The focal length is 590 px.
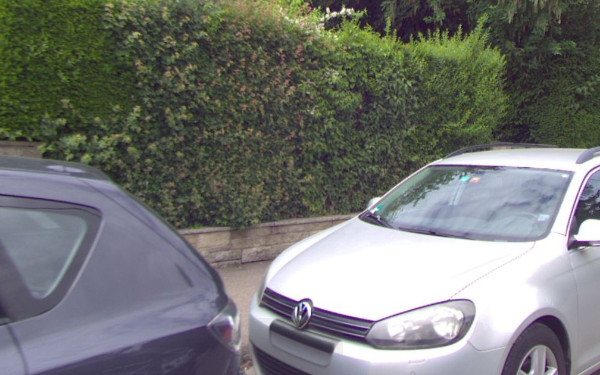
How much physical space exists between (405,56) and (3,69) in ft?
15.0

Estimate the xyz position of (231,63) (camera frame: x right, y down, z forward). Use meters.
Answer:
(-0.70, -1.22, 5.99)

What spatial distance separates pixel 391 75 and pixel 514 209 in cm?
310

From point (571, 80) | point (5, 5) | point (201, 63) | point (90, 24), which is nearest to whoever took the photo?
point (5, 5)

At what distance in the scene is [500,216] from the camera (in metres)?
4.86

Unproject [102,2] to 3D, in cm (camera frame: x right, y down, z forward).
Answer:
(-173, -156, 514)

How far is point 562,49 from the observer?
935 centimetres

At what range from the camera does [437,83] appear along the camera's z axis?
7848 millimetres

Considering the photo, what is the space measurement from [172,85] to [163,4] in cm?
75

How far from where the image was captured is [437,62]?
25.8 ft

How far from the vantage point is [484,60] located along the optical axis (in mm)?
8467

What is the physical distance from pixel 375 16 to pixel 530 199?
8.35 m

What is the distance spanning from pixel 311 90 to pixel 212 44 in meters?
1.29

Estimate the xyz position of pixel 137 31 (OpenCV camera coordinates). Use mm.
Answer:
(-1388, -1293, 5050)

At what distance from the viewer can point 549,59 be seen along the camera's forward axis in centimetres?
997

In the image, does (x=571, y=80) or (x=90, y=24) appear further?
(x=571, y=80)

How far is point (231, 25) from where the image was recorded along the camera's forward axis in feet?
19.5

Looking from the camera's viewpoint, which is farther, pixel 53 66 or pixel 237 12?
pixel 237 12

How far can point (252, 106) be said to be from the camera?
6.20 m

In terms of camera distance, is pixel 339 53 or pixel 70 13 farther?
pixel 339 53

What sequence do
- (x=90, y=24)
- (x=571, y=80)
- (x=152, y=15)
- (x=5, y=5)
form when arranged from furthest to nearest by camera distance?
(x=571, y=80) → (x=152, y=15) → (x=90, y=24) → (x=5, y=5)

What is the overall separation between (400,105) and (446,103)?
90 centimetres

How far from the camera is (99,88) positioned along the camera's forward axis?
207 inches
